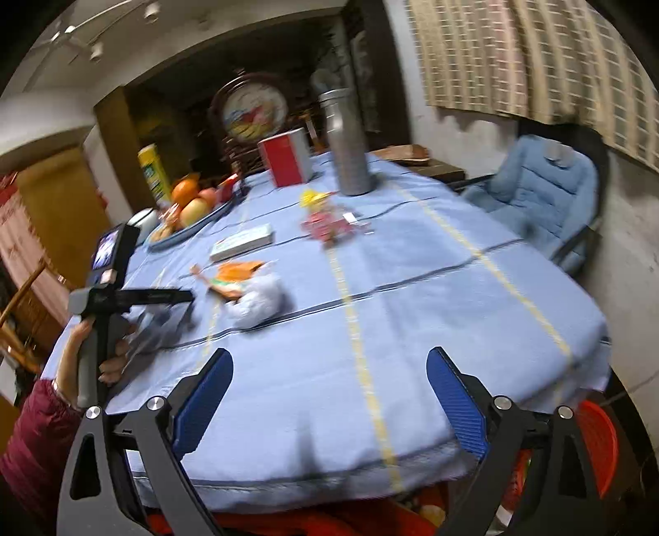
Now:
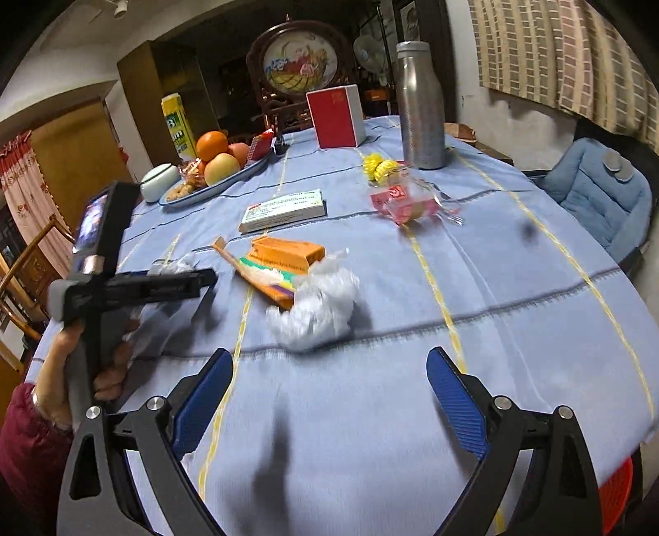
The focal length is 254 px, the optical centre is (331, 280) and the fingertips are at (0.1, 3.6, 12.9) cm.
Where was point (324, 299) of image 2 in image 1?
[259, 292]
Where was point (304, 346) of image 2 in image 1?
[250, 324]
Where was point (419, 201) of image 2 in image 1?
[331, 222]
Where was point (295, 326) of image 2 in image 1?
[242, 310]
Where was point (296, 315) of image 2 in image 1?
[242, 303]
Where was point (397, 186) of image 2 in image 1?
[317, 213]
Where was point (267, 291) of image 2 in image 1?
[229, 296]
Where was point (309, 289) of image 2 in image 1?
[251, 287]
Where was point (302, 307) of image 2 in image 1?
[245, 298]
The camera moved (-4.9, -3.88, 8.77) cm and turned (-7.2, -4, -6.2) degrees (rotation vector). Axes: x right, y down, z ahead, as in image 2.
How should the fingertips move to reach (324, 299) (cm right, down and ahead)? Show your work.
In image 1: (259, 292)
Lens distortion: small
Corrected for the turn = (259, 292) rotated by (7.2, 4, 6.2) degrees = (278, 253)
Parallax in x = 278 − 324 = -46 px
Pixels from centre = 278 − 331 = -53 px
Depth = (focal length × move right − pixels from centre × move ahead) / parallax = (254 × (-4.9) − (-53) × 8.77) / (-46) = (-1244.6 − (-464.81)) / (-46) = -779.79 / (-46) = 17.0 cm
Right of the camera = (x − centre x) × depth / focal length = (324 − 331) × 17.0 / 254 = -0.5 cm
Down from the camera = (y − centre y) × depth / focal length = (299 − 280) × 17.0 / 254 = 1.3 cm
From the fingertips = (right, down, depth) − fingertips = (-0.5, 1.3, 17.0) − (0.1, 3.6, 12.9) = (-0.6, -2.3, 4.1) cm
Between the fingers? no
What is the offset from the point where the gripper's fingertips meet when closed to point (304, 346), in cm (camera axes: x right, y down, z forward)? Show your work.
In image 1: (250, 324)
Lens distortion: small
Corrected for the turn = (250, 324) rotated by (7.2, 4, 6.2) degrees = (268, 283)
Parallax in y = 283 − 346 = -63 px
Pixels from centre = 283 − 280 = 3 px
Depth = (focal length × move down − pixels from centre × move ahead) / parallax = (254 × (-3.88) − 3 × 8.77) / (-63) = (-985.52 − 26.31) / (-63) = -1011.83 / (-63) = 16.1 cm
Right of the camera = (x − centre x) × depth / focal length = (304 − 331) × 16.1 / 254 = -1.7 cm
Down from the camera = (y − centre y) × depth / focal length = (346 − 280) × 16.1 / 254 = 4.2 cm
From the fingertips = (right, down, depth) − fingertips = (-1.7, 4.2, 16.1) − (0.1, 3.6, 12.9) = (-1.8, 0.6, 3.2) cm
Between the fingers? no
